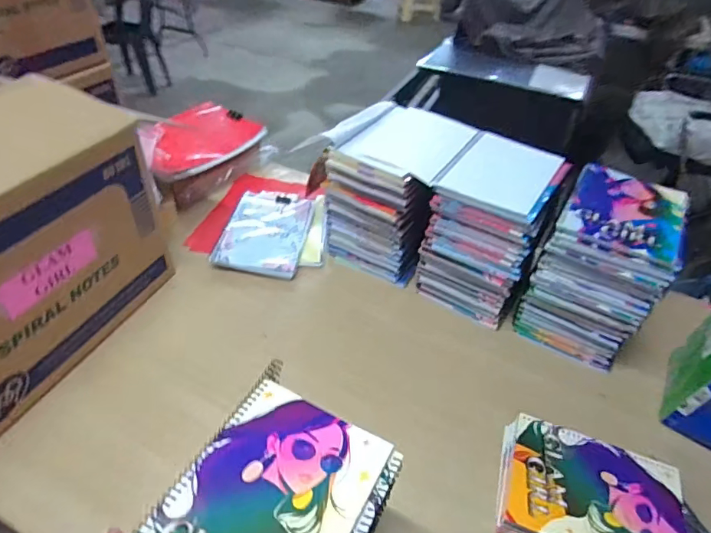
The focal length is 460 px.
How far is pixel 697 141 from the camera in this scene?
2121 millimetres

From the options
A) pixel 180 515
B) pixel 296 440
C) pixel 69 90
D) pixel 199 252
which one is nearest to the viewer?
pixel 180 515

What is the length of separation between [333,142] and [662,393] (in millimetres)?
658

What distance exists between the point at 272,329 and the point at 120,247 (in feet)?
0.886

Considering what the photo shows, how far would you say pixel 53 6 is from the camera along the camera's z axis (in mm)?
1032

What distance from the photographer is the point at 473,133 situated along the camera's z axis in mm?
854

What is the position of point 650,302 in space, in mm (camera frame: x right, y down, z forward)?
(420, 51, 657)

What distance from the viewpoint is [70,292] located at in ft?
2.149

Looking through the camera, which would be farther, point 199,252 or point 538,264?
point 199,252

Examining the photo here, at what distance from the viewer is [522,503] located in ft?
1.814

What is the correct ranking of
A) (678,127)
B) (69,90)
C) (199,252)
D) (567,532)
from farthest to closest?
(678,127) > (199,252) > (69,90) > (567,532)

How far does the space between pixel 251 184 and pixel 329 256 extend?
0.305 metres

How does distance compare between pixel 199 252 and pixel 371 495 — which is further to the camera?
pixel 199 252

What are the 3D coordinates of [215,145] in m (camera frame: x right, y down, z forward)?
(-0.343, -0.296, 1.132)

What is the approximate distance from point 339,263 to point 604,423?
527mm

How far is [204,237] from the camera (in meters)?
0.950

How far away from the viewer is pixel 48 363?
2.160ft

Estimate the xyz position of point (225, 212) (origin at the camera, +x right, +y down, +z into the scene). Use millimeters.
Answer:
(-285, -119, 1016)

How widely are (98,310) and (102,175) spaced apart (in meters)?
0.216

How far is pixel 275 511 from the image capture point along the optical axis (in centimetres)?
38.0

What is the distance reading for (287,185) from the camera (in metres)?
1.095

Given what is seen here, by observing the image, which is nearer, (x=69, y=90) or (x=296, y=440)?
(x=296, y=440)

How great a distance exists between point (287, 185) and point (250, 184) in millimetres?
86
